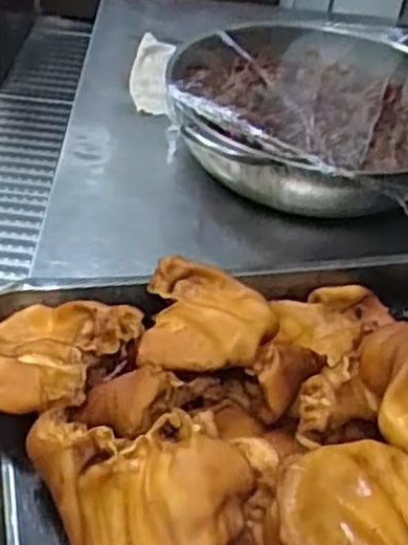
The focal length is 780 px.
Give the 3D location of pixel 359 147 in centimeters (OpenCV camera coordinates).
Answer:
(17.4, -13.9, 89.0)

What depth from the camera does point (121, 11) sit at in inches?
50.70

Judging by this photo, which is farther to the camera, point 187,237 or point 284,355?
point 187,237

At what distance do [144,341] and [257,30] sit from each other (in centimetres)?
53.8

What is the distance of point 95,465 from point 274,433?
15.2 cm

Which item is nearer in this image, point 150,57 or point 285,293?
point 285,293

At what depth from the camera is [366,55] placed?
3.467ft

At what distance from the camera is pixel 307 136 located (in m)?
0.902

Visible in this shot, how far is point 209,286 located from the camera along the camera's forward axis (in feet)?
2.161

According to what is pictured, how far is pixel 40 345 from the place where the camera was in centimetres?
60.3

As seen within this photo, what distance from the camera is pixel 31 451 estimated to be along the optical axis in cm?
54.0

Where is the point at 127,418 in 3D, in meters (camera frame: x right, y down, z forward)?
(-0.056, 0.107, 0.563)

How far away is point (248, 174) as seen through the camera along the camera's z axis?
2.696 feet

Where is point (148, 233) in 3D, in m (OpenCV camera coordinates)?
(-0.059, -0.041, 0.827)

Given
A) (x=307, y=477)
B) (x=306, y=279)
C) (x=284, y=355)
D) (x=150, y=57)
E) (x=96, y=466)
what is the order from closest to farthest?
(x=307, y=477) < (x=96, y=466) < (x=284, y=355) < (x=306, y=279) < (x=150, y=57)

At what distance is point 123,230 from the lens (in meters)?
0.833

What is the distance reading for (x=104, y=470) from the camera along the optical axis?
534mm

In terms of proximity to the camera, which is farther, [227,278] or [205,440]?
[227,278]

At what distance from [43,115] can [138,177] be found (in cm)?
172.2

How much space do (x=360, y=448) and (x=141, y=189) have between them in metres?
0.481

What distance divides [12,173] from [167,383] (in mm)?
1885

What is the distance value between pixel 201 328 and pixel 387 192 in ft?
0.972

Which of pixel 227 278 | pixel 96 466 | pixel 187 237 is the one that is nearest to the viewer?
pixel 96 466
